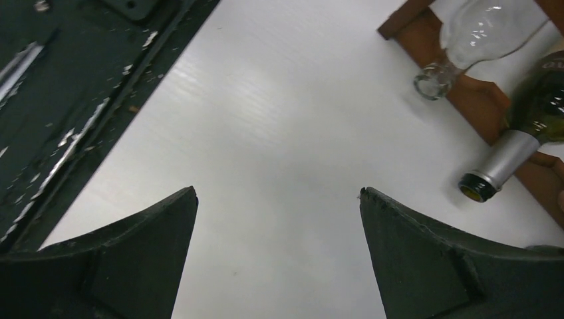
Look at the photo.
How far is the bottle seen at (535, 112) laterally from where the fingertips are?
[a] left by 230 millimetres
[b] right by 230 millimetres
[b] right by 230 millimetres
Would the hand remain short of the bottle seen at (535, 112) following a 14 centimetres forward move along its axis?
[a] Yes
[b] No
[b] No
